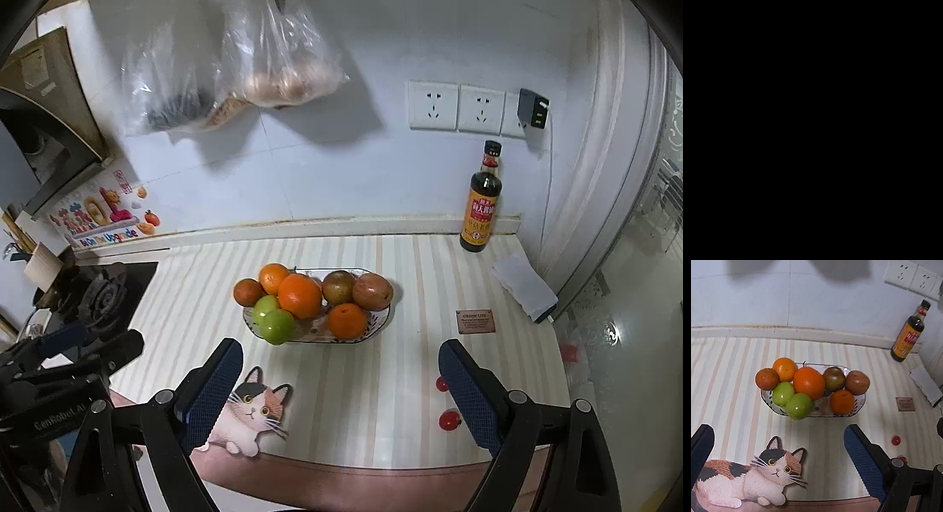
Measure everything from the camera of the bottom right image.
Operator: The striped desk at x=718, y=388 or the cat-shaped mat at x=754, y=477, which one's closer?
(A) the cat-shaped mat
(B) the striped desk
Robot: (A)
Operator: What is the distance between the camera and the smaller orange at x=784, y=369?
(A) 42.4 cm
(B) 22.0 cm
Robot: (A)
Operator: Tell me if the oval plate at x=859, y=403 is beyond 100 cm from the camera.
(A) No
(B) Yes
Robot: (A)
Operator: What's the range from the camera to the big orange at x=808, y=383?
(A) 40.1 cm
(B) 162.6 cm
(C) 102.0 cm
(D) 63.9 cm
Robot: (A)
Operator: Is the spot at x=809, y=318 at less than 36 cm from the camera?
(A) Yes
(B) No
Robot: (B)
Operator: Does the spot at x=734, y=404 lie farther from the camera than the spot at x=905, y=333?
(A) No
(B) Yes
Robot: (A)
